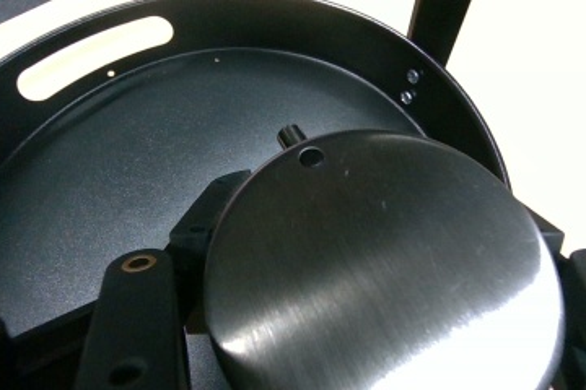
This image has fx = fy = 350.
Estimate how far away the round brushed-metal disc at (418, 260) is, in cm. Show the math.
Physical span ≈ 6.7 cm
Edge pixels: (207, 260), (552, 260)
Span in pixels = 552 − 207 = 345 px
Distance = focal length × physical span ÷ span in pixels = 350 × 6.7 ÷ 345 = 6.8 cm
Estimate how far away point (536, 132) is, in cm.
20.0
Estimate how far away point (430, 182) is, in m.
0.078
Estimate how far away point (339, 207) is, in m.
0.076
